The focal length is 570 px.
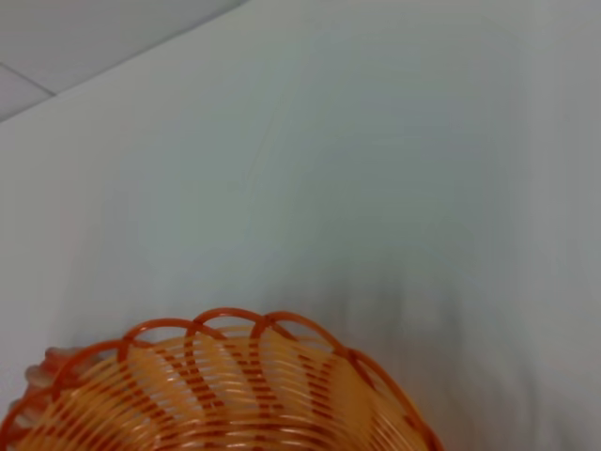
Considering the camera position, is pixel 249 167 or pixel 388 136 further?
pixel 249 167

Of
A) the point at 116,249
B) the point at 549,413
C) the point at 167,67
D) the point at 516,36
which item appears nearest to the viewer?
the point at 549,413

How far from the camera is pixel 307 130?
0.30 metres

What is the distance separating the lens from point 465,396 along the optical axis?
202 mm

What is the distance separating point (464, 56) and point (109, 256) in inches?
9.53

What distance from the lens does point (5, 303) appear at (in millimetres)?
419

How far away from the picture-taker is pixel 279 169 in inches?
11.82

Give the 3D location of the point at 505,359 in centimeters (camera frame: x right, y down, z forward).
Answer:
(6.9, 4.6, 19.9)

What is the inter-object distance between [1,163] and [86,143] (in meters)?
0.13

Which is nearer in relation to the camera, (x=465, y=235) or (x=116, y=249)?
(x=465, y=235)

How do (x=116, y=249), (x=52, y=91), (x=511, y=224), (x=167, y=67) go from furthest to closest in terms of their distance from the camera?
(x=52, y=91), (x=167, y=67), (x=116, y=249), (x=511, y=224)

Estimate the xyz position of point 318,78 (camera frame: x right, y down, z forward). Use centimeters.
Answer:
(0.7, -8.0, 30.7)

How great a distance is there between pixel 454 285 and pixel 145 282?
0.19m

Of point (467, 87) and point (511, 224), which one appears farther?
point (467, 87)

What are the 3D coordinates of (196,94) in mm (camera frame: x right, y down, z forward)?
(-72, -86, 372)

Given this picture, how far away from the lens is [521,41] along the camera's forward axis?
0.24m

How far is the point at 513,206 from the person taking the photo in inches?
8.55

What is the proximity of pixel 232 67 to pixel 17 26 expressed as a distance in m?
0.18

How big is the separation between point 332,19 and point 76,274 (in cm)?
22.9

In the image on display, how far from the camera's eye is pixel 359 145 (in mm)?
274

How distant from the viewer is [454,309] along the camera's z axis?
0.22m

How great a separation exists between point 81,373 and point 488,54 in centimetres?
24.9

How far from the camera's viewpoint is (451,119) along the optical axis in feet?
0.81
